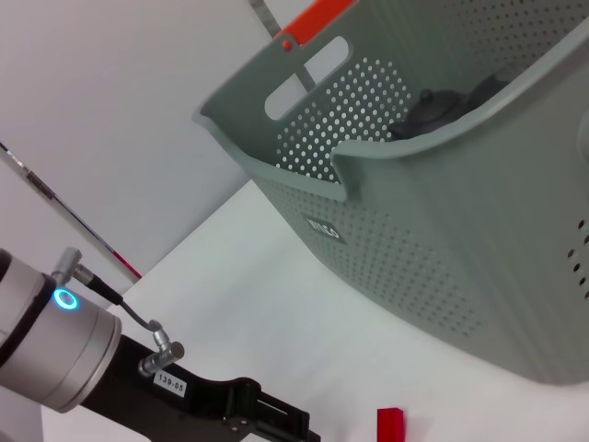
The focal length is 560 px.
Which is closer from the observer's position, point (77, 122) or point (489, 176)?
point (489, 176)

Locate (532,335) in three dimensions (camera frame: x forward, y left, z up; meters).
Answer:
(0.289, -0.119, -0.057)

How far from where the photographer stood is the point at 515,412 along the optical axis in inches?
12.93

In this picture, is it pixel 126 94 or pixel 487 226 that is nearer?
pixel 487 226

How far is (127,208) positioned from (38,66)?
8.49 inches

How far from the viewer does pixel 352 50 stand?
577 mm

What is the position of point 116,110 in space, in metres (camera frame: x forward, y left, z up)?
(0.758, 0.247, 0.155)

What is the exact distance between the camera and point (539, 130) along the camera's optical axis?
0.23m

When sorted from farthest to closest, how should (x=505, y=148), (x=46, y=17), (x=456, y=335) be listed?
1. (x=46, y=17)
2. (x=456, y=335)
3. (x=505, y=148)

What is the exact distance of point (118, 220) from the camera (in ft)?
2.63

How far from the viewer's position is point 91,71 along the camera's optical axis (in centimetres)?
73.3

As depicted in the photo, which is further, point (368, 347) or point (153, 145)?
point (153, 145)

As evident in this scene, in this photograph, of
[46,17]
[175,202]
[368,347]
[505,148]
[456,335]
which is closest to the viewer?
[505,148]

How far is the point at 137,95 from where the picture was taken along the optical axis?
76.5cm

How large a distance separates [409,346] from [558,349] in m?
0.13

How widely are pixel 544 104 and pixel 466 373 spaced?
20.7cm

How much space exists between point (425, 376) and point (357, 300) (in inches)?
4.50

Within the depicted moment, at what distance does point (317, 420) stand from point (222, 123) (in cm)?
27.4

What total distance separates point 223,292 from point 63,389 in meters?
0.34

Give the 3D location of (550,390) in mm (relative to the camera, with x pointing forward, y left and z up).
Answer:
(325, -145, -96)

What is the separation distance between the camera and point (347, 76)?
22.87 inches

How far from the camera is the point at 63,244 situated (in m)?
0.78

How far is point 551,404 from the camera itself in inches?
12.55
